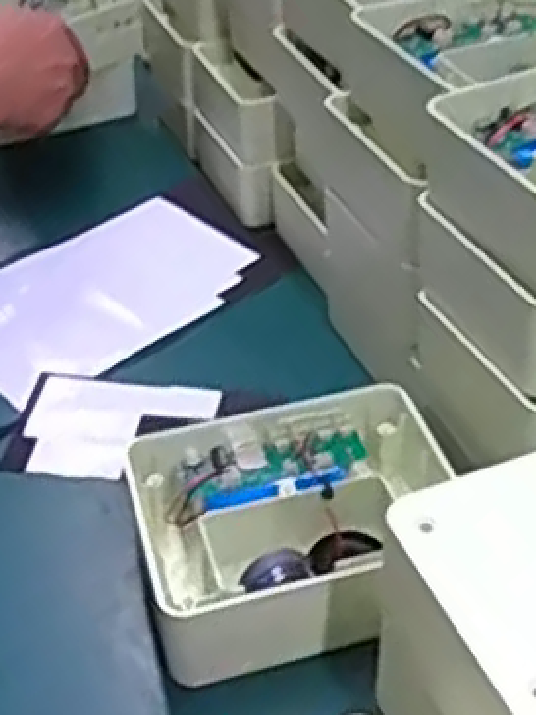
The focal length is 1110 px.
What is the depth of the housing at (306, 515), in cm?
51.2
